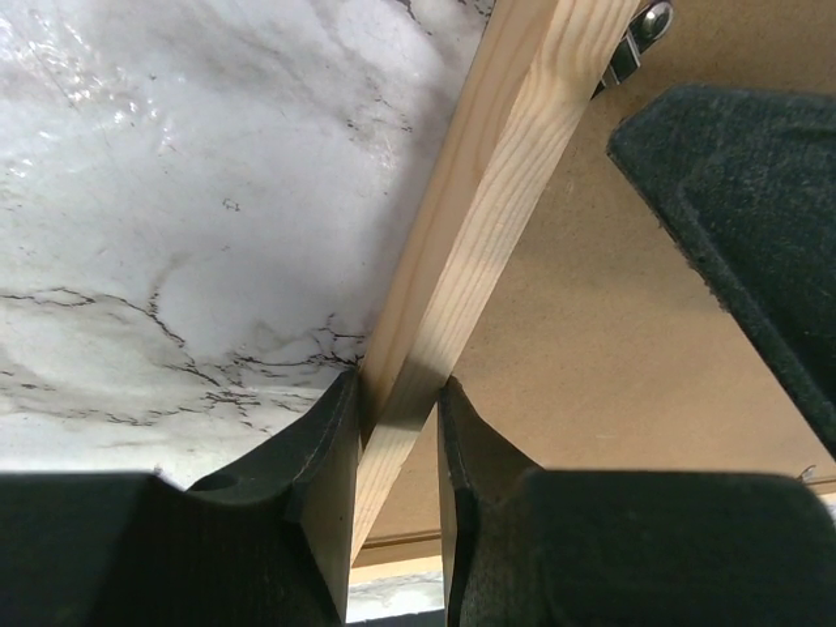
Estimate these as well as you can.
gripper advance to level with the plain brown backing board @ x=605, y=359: 1.7 centimetres
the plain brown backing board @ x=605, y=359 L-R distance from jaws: Right by 6.8 centimetres
